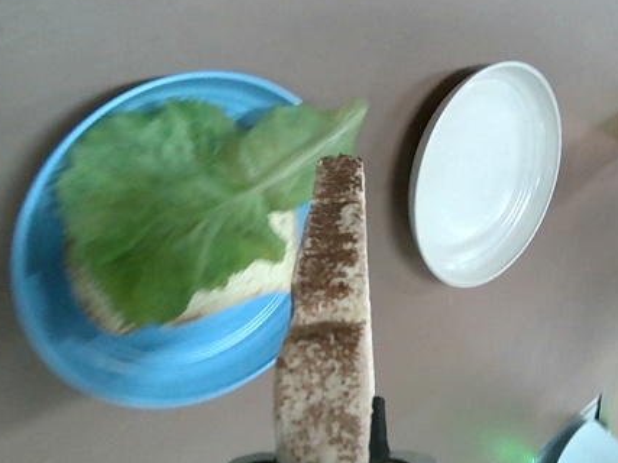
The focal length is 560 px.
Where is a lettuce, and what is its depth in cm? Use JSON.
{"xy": [167, 191], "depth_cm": 29.8}
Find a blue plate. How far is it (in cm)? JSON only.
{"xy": [151, 368], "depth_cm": 33.4}
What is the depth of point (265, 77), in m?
0.348
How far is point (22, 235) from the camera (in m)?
0.262
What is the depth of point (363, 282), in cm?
14.1
